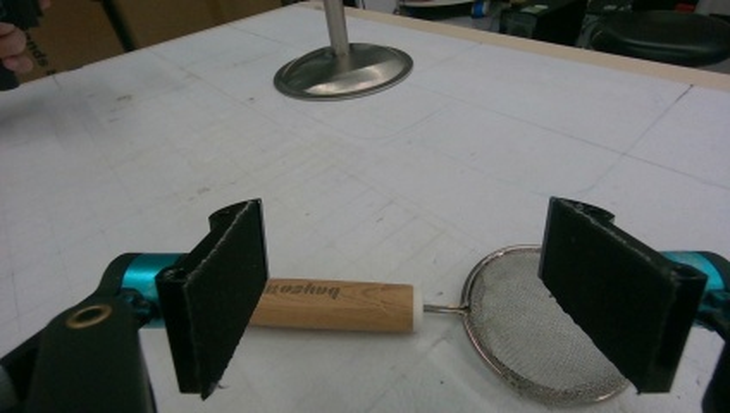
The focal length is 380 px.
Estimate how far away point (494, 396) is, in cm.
13.7
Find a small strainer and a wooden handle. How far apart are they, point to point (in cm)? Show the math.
Small strainer: pixel (536, 348), depth ≈ 14.9 cm
Wooden handle: pixel (321, 305), depth ≈ 15.3 cm
Difference across the image ≈ 8.8 cm
Depth difference = 15.3 − 14.9 = 0.4 cm
Distance = √(difference across the image² + depth difference²) = √(8.8² + 0.4²) = 8.8 cm
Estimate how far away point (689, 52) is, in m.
0.847
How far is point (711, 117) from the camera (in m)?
0.260
